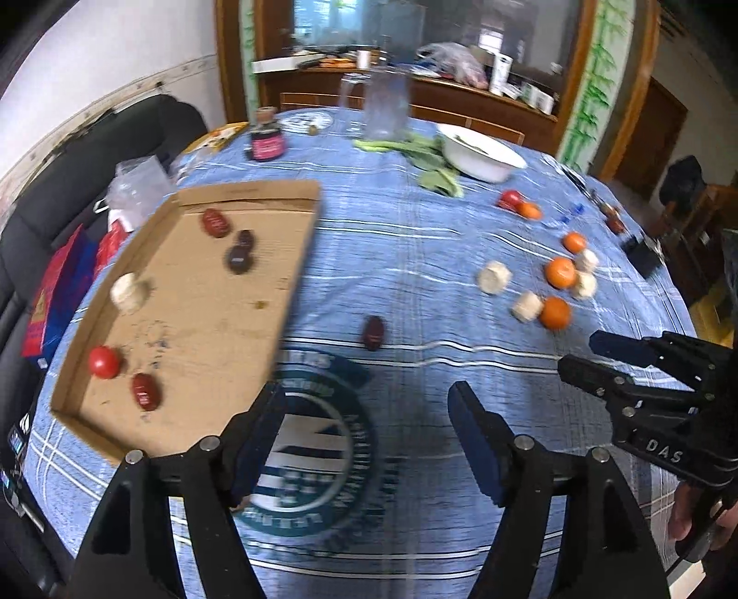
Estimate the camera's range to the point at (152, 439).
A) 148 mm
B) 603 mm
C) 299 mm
A
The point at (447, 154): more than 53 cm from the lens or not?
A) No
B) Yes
A
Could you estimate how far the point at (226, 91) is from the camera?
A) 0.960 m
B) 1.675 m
A
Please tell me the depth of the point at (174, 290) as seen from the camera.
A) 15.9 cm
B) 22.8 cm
B
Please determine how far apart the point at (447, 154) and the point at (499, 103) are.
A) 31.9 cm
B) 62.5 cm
B
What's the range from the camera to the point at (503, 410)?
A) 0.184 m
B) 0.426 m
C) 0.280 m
A
